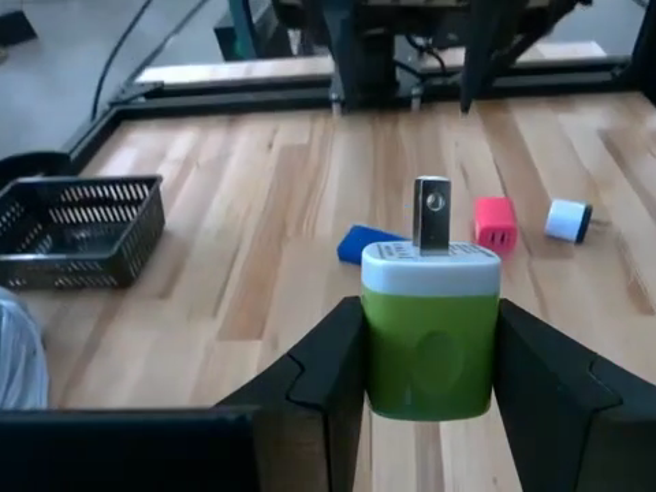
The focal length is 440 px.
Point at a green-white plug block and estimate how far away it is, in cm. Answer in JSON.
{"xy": [431, 335], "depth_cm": 8.7}
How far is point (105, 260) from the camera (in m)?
0.355
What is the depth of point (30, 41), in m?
3.250
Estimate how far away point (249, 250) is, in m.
0.419
